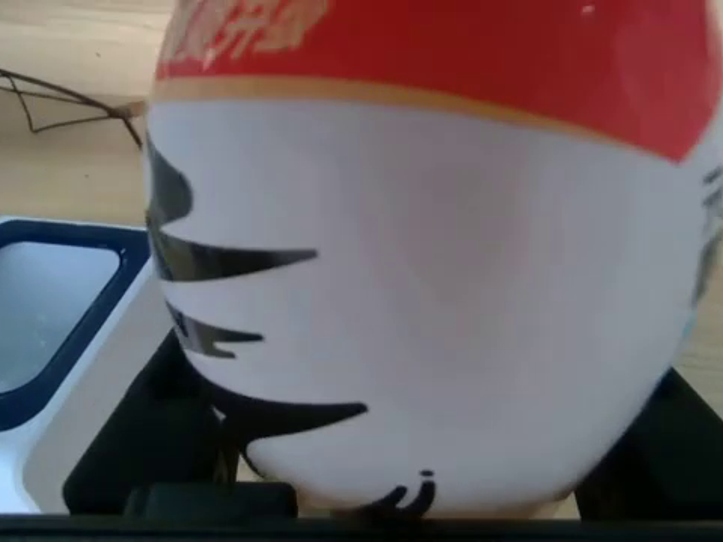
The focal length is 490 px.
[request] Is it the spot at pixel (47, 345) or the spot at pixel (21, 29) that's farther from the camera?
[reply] spot at pixel (21, 29)
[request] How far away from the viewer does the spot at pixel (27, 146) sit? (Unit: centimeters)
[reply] 44.5
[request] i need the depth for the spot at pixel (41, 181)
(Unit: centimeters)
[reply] 39.2
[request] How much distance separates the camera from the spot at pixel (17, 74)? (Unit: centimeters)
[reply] 54.6
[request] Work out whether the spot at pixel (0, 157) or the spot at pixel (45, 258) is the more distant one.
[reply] spot at pixel (0, 157)
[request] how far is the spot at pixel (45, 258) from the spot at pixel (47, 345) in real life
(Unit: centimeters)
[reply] 5.0
